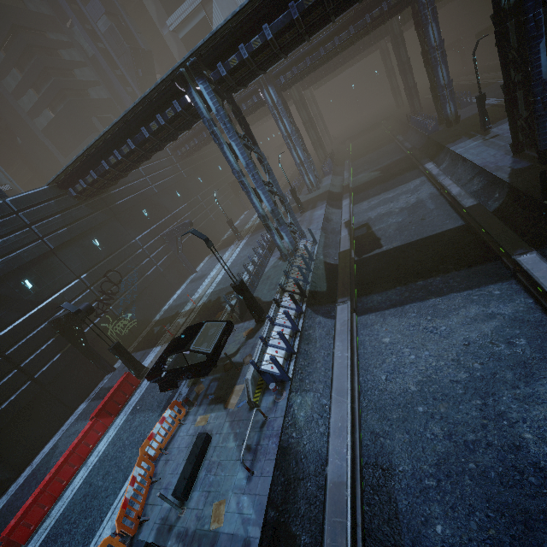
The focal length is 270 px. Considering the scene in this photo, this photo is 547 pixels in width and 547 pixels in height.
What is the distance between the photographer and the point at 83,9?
1697 inches

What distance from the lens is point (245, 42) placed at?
12930 mm

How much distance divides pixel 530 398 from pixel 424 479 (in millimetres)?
3338

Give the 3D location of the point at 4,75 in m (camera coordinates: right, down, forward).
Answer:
(-39.13, -28.80, 39.81)

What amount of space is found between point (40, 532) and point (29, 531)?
438 millimetres

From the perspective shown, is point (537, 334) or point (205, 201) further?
point (205, 201)

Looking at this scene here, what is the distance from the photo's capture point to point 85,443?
12.2 m

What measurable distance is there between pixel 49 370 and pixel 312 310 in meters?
15.5

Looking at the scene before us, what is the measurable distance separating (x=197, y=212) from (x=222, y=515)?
29.4 metres

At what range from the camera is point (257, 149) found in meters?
17.6

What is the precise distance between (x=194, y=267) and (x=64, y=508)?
21234 mm

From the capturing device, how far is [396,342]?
33.5 ft

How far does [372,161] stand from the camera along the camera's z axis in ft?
109

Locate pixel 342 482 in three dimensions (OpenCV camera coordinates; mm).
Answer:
(1696, 5151, 6742)

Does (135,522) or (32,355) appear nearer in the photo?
(135,522)

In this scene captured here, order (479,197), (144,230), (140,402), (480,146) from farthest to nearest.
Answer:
(144,230)
(480,146)
(479,197)
(140,402)

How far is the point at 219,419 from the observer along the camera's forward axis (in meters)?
9.99

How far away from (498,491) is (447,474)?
37.0 inches

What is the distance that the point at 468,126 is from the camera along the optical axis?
22516 millimetres

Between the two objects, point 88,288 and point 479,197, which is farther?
point 88,288

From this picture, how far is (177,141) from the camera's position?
3080cm

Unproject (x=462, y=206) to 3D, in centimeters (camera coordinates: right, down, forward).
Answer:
(973, -345, 1405)

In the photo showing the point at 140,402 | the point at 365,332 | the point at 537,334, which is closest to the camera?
the point at 537,334
